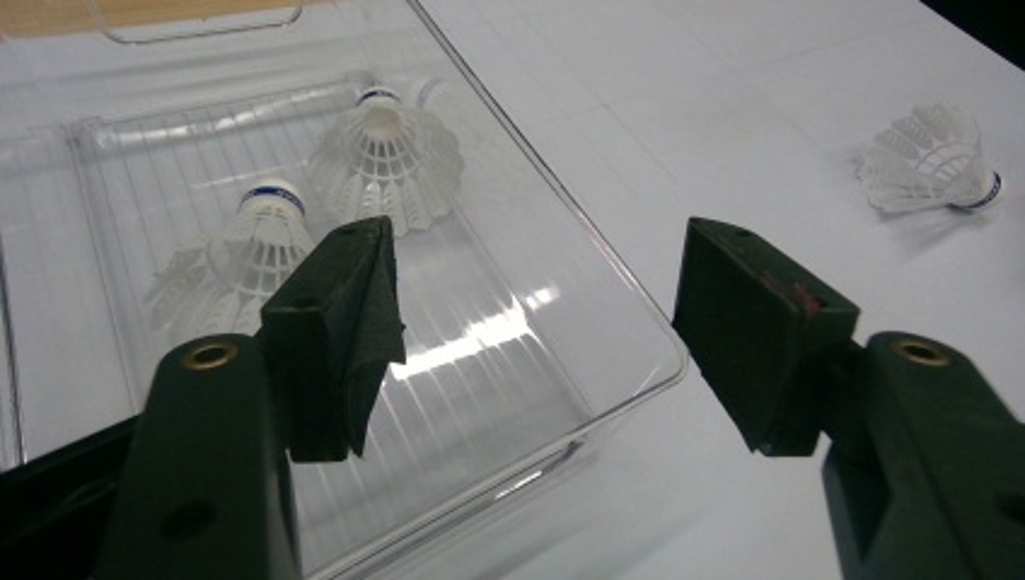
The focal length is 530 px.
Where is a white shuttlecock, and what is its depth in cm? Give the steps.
Position in the image: (924, 170)
Opposite edges: (927, 107), (930, 206)
Apparent size = √((930 − 927)² + (206 − 107)²) = 99 px
Real size ≈ 6.1 cm
Distance = focal length × real size / apparent size = 530 × 6.1 / 99 = 32.7 cm
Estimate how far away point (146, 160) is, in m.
0.24
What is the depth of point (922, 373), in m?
0.07
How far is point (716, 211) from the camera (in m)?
0.29
